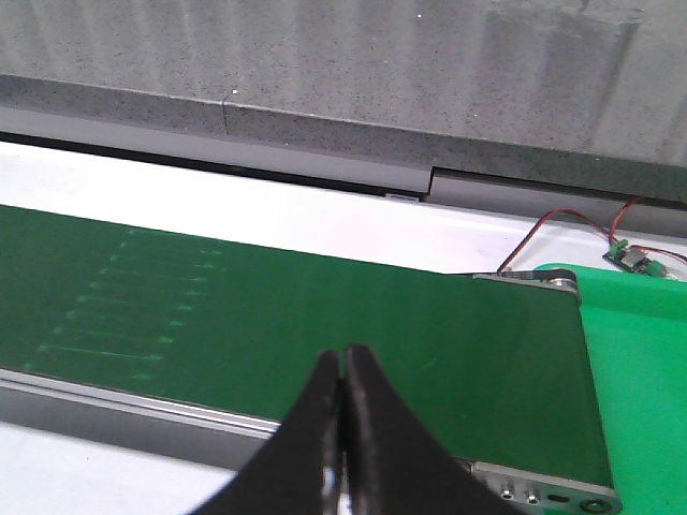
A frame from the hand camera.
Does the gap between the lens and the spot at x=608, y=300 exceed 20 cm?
Yes
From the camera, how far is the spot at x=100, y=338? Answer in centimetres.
About 35.4 cm
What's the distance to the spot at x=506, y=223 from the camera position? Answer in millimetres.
About 577 mm
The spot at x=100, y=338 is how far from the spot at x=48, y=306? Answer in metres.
About 0.052 m
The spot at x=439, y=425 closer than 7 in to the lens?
No
